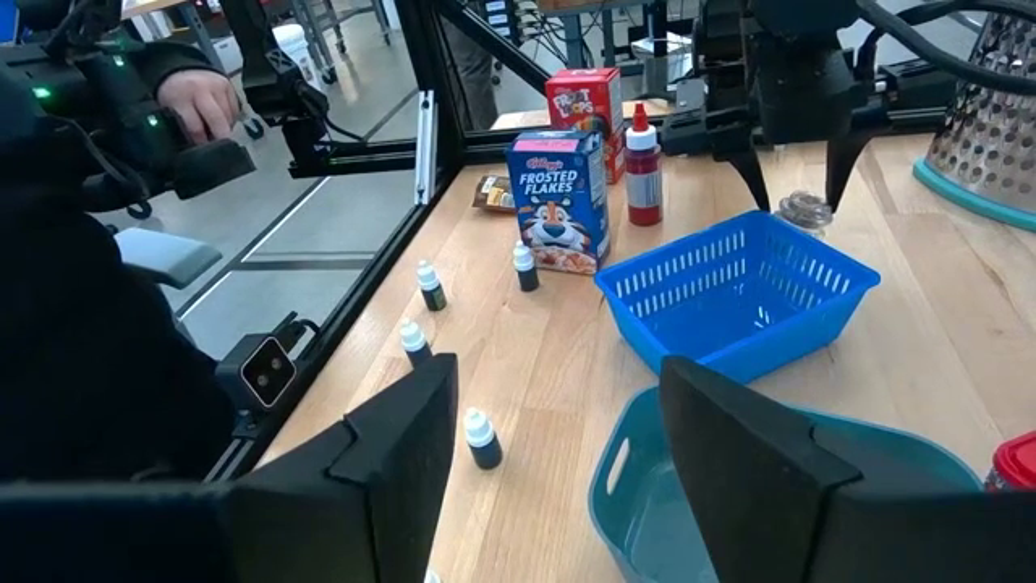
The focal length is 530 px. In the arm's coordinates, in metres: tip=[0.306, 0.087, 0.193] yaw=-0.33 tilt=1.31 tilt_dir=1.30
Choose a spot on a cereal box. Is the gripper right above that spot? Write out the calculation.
Cereal box: pixel (556, 159)
Where the gripper would land: below the image
Offset right in the image ≈ 0.003 m
Offset up in the image ≈ 0.330 m
Image right, in the arm's axes = (cos(yaw), sin(yaw)) = (cos(-0.33), sin(-0.33)) = (0.946, -0.324)
Image up, in the arm's axes = (-sin(yaw), cos(yaw)) = (0.324, 0.946)
Move = offset right × image right + offset up × image up = 0.003 × (0.946, -0.324) + 0.330 × (0.324, 0.946) = (0.110, 0.311) m
Target = tip + move = (0.306, 0.087) + (0.110, 0.311) = (0.416, 0.398) m
Distance to move = √(0.110² + 0.311²) = 0.330 m
Lined up (within 0.02 m)? 0.330 ≥ 0.02, so no
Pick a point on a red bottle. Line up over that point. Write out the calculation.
Red bottle: pixel (641, 135)
Where the gripper would land: below the image
Offset right in the image ≈ 0.084 m
Offset up in the image ≈ 0.393 m
Image right, in the arm's axes = (cos(yaw), sin(yaw)) = (cos(-0.33), sin(-0.33)) = (0.946, -0.324)
Image up, in the arm's axes = (-sin(yaw), cos(yaw)) = (0.324, 0.946)
Move = offset right × image right + offset up × image up = 0.084 × (0.946, -0.324) + 0.393 × (0.324, 0.946) = (0.207, 0.345) m
Target = tip + move = (0.306, 0.087) + (0.207, 0.345) = (0.513, 0.432) m
Distance to move = √(0.207² + 0.345²) = 0.402 m
Lined up already (within 0.02 m)? 0.402 ≥ 0.02, so no
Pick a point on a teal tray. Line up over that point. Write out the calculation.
Teal tray: pixel (641, 517)
Where the gripper would land: below the image
Offset right in the image ≈ 0.018 m
Offset up in the image ≈ 0.086 m
Image right, in the arm's axes = (cos(yaw), sin(yaw)) = (cos(-0.33), sin(-0.33)) = (0.946, -0.324)
Image up, in the arm's axes = (-sin(yaw), cos(yaw)) = (0.324, 0.946)
Move = offset right × image right + offset up × image up = 0.018 × (0.946, -0.324) + 0.086 × (0.324, 0.946) = (0.045, 0.076) m
Target = tip + move = (0.306, 0.087) + (0.045, 0.076) = (0.351, 0.163) m
Distance to move = √(0.045² + 0.076²) = 0.088 m
Lined up already (within 0.02 m)? 0.088 ≥ 0.02, so no
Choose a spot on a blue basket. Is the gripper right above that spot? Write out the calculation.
Blue basket: pixel (738, 297)
Where the gripper would land: below the image
Offset right in the image ≈ 0.130 m
Offset up in the image ≈ 0.262 m
Image right, in the arm's axes = (cos(yaw), sin(yaw)) = (cos(-0.33), sin(-0.33)) = (0.946, -0.324)
Image up, in the arm's axes = (-sin(yaw), cos(yaw)) = (0.324, 0.946)
Move = offset right × image right + offset up × image up = 0.130 × (0.946, -0.324) + 0.262 × (0.324, 0.946) = (0.208, 0.206) m
Target = tip + move = (0.306, 0.087) + (0.208, 0.206) = (0.514, 0.293) m
Distance to move = √(0.208² + 0.206²) = 0.293 m
Lined up (within 0.02 m)? 0.293 ≥ 0.02, so no
